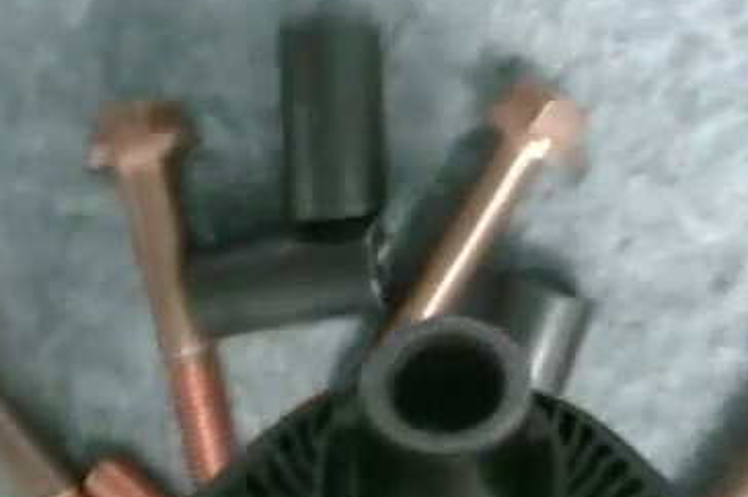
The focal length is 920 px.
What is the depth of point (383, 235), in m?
0.169
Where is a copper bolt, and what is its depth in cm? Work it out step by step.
Location: (136, 134)
Opposite edges: (134, 101), (179, 426)
Size in the image = sqrt((179 - 134)**2 + (426 - 101)**2) = 328 px
Real size ~ 6.1 cm
Distance from the camera = focal length * real size / size in the image = 920 * 6.1 / 328 = 17.1 cm
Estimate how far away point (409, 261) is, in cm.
17.3
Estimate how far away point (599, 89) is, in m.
0.168
